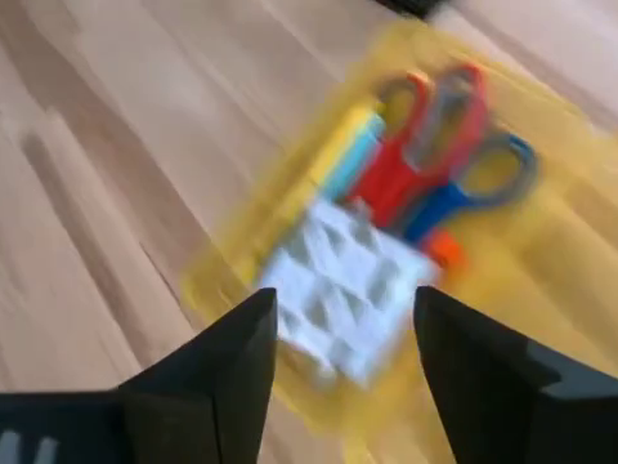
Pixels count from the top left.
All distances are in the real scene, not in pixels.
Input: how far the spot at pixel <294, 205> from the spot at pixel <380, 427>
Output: roughly 5.5 inches
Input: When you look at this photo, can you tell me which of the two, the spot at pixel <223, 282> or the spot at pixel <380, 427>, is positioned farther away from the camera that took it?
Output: The more distant is the spot at pixel <223, 282>.
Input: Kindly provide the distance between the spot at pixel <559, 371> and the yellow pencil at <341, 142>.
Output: About 8.2 inches.
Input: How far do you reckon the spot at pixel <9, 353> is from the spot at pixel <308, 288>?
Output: About 9.4 inches, straight-line.
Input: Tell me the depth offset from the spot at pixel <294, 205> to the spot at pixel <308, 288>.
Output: -1.5 inches.
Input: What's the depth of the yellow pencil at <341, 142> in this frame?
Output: The depth is 10.1 inches.
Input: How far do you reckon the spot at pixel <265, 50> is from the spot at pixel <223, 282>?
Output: They're about 6.6 inches apart.
